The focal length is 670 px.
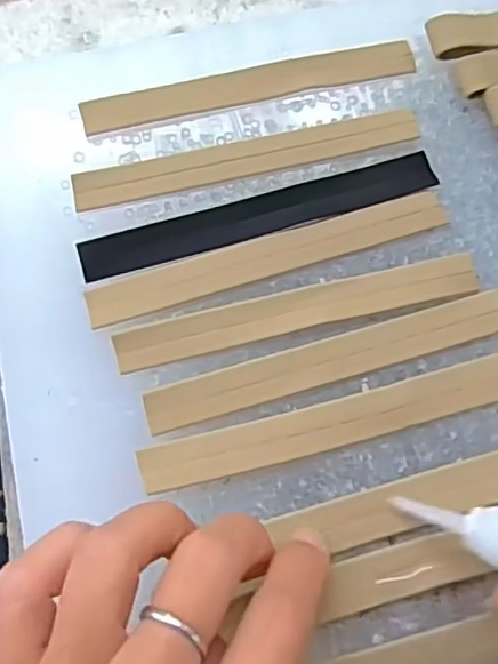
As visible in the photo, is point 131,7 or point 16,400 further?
point 131,7

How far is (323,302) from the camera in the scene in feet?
0.779

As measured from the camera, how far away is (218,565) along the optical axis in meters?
0.173

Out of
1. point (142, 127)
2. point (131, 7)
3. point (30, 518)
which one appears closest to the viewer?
point (30, 518)

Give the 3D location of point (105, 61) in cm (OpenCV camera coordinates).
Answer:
(-5.6, -10.5, 24.8)

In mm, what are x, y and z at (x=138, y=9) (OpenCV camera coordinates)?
(-48, -140, 275)

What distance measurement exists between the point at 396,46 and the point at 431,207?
0.068m

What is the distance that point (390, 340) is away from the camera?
0.236 m

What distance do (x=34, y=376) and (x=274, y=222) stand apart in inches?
3.92

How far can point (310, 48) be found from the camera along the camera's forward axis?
0.253 metres

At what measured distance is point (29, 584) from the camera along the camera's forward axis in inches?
6.80

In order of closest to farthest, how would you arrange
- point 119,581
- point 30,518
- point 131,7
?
point 119,581 < point 30,518 < point 131,7

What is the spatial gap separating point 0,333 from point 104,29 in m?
0.138

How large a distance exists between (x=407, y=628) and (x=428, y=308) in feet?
0.335

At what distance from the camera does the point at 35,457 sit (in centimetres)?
22.2

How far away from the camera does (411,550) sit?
8.81 inches

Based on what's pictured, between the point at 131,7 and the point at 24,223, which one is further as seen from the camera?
the point at 131,7

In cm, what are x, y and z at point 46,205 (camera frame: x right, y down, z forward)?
(-7.3, -4.6, 23.6)

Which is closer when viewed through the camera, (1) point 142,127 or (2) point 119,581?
(2) point 119,581

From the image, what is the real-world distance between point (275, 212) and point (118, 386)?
0.084 meters

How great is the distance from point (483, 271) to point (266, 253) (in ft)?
0.258

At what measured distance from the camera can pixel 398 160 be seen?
9.76 inches

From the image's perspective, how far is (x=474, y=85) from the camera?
0.248m
